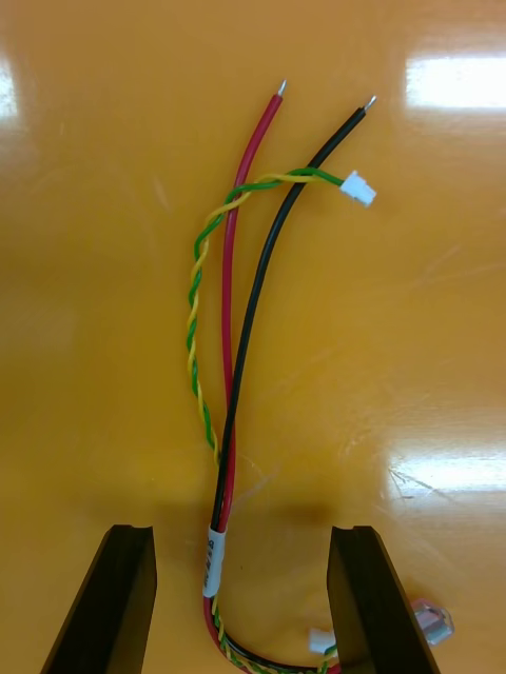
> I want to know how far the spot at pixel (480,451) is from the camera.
4.0 inches.
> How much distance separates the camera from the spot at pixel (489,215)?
3.3 inches.
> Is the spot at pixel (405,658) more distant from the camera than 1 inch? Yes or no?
Yes.
